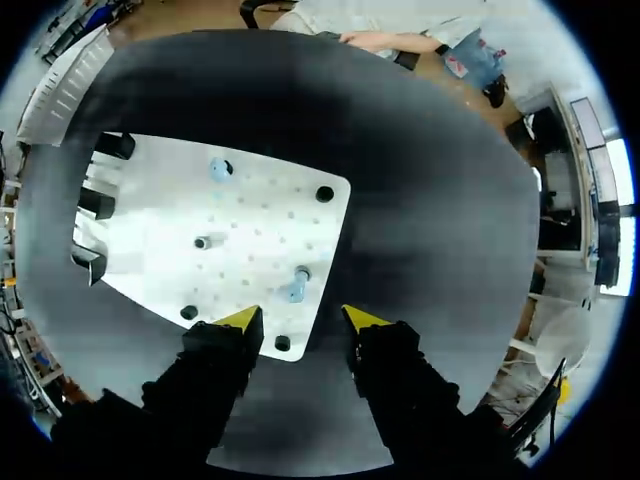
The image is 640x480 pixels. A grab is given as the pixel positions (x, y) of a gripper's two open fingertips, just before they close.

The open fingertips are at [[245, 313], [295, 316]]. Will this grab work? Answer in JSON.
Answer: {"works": false, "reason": "misses"}

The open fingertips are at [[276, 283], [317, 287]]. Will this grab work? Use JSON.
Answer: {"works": true}

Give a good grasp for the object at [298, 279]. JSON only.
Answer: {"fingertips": [[275, 275], [317, 287]]}

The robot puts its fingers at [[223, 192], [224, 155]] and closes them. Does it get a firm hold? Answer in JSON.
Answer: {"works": true}

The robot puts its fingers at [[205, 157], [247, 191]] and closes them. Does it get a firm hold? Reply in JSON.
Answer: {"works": true}

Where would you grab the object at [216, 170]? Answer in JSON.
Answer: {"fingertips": [[207, 190], [239, 158]]}

